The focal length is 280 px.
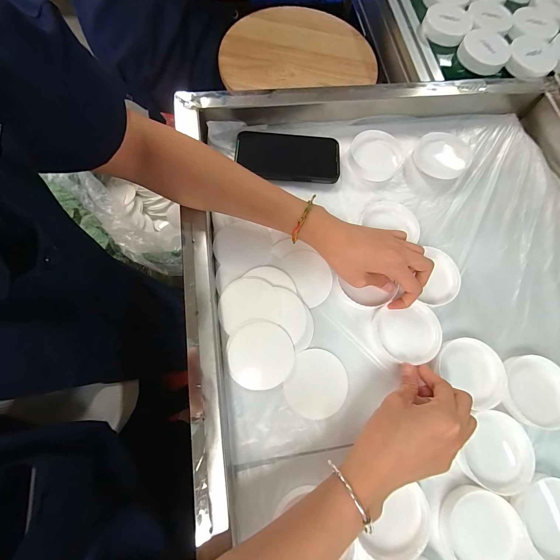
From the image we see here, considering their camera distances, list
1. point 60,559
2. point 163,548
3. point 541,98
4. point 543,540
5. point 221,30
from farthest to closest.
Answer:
point 221,30 > point 541,98 > point 163,548 > point 543,540 > point 60,559

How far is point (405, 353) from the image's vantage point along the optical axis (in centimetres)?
33.4

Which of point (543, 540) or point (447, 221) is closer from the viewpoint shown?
point (543, 540)

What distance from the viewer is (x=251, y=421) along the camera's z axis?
0.303m

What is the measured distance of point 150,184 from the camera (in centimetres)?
30.7

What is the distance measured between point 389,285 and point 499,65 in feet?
1.435

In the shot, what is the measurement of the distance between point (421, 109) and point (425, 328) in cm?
34.7

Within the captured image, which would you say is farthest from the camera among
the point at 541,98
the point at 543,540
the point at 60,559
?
the point at 541,98

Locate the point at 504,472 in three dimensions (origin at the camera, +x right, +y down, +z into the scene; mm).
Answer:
(235, 202, 295)

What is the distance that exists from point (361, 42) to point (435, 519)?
0.739m

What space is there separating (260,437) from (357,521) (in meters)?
0.115

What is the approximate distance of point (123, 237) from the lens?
0.622 metres

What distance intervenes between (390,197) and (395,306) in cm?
16.7

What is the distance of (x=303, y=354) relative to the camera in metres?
0.325

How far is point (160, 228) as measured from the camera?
782mm

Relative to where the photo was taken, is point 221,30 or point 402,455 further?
point 221,30

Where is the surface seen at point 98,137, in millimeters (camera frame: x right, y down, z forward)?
(-153, -120, 238)

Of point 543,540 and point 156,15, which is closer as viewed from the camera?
point 543,540

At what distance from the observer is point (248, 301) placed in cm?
32.9

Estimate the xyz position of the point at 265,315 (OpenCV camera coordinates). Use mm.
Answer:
(-17, 41, 323)

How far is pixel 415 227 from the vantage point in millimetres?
385

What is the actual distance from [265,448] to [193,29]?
0.723m

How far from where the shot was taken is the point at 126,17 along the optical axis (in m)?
0.562
